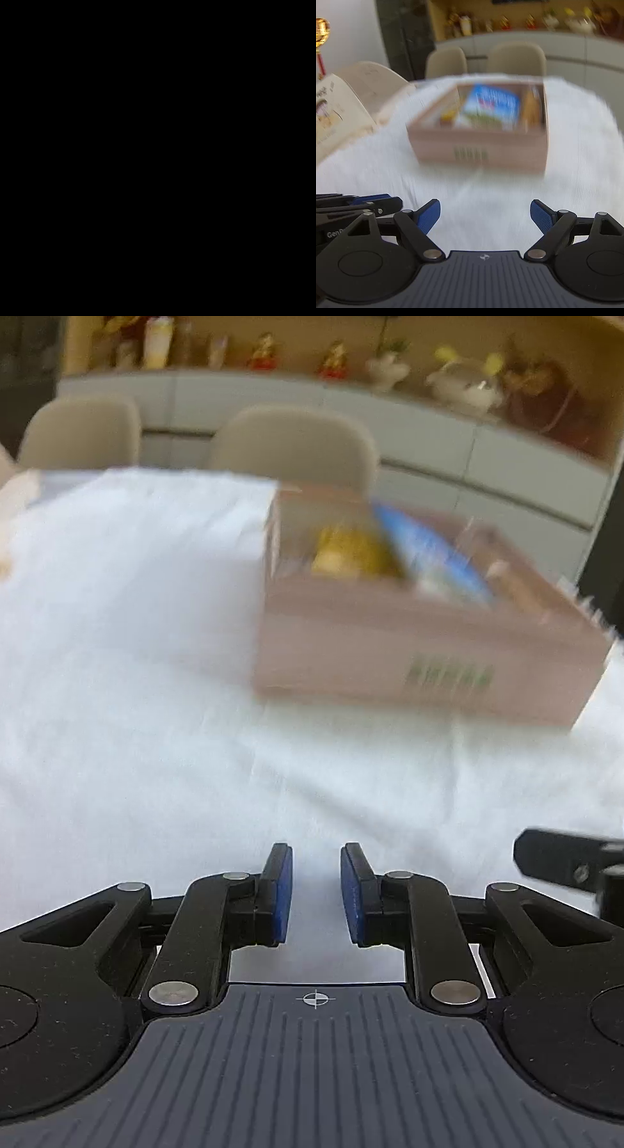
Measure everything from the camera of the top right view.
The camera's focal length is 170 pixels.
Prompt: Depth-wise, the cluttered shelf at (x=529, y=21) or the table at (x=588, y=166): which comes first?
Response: table

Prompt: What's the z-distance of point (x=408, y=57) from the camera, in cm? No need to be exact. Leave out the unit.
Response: 166

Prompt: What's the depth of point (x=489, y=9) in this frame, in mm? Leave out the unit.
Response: 1184

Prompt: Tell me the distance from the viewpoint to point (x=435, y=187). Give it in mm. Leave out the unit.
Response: 236

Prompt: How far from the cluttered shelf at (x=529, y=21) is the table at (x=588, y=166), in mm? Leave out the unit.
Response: 1414

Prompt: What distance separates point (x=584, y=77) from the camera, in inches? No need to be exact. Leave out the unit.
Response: 37

